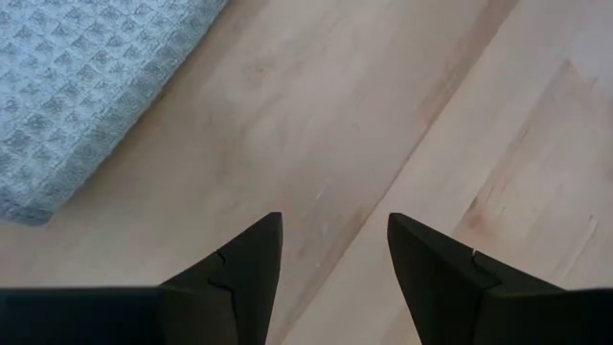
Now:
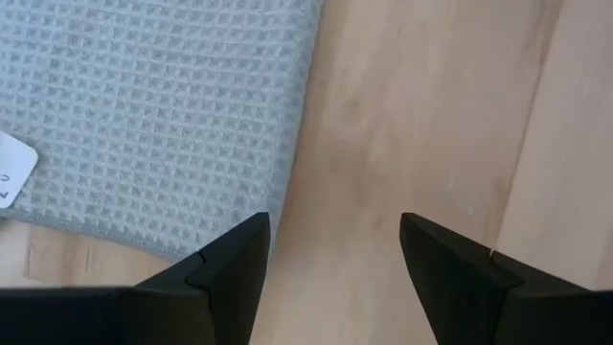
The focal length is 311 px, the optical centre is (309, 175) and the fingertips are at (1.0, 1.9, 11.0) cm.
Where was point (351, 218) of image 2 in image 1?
[199, 192]
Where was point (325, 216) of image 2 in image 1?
[167, 178]
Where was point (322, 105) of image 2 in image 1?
[224, 53]
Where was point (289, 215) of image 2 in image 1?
[115, 163]
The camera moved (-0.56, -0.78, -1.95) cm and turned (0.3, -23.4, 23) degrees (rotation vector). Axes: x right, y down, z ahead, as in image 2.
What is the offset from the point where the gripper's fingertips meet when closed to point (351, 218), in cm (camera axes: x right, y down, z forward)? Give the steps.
Same point in image 1: (199, 192)
Lens distortion: small, but there's too little parallax to triangulate reliably
Depth by eye ≈ 15.1 cm
Right of the camera = (x - centre x) * depth / focal length = (351 - 309) * 15.1 / 311 = 2.0 cm
Down from the camera = (y - centre y) * depth / focal length = (218 - 175) * 15.1 / 311 = 2.1 cm
Offset = (right, down, depth) - fingertips = (2.0, 2.1, 15.1) - (1.0, 1.9, 11.0) = (1.0, 0.2, 4.1) cm
Between the fingers? no
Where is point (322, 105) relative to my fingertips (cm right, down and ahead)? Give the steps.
Same point in image 1: (224, 53)
Lens distortion: small
Corrected for the turn = (224, 53) rotated by (-0.3, 23.4, -23) degrees = (312, 77)
Shift in y = 77 - 105 = -28 px
Pixels from centre = 77 - 175 = -98 px
Depth = (focal length * move down - pixels from centre * move ahead) / shift = (311 * (-0.78) - (-98) * (-1.95)) / (-28) = (-242.58 - 191.1) / (-28) = -433.68 / (-28) = 15.5 cm
Right of the camera = (x - centre x) * depth / focal length = (322 - 309) * 15.5 / 311 = 0.6 cm
Down from the camera = (y - centre y) * depth / focal length = (105 - 175) * 15.5 / 311 = -3.5 cm
Offset = (right, down, depth) - fingertips = (0.6, -3.5, 15.5) - (1.0, 1.9, 11.0) = (-0.4, -5.4, 4.5) cm
Between the fingers? no
